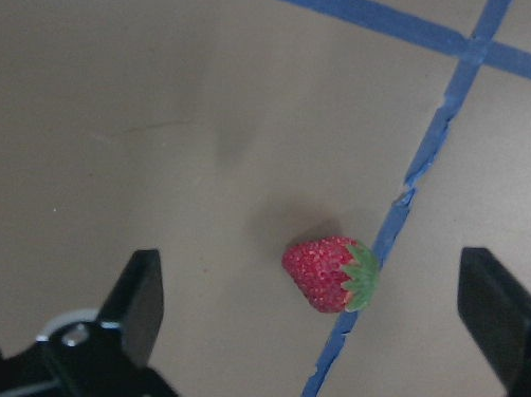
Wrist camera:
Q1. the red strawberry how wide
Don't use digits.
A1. Thirty-six millimetres.

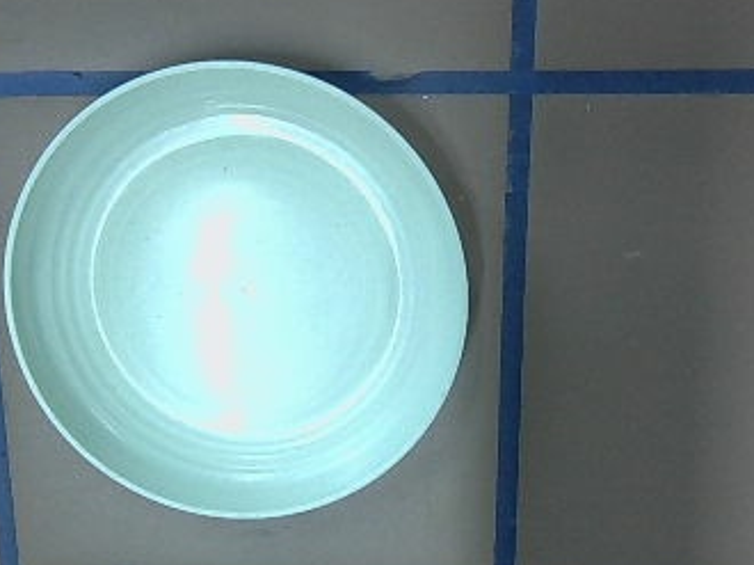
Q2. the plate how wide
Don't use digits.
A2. One hundred ninety-six millimetres.

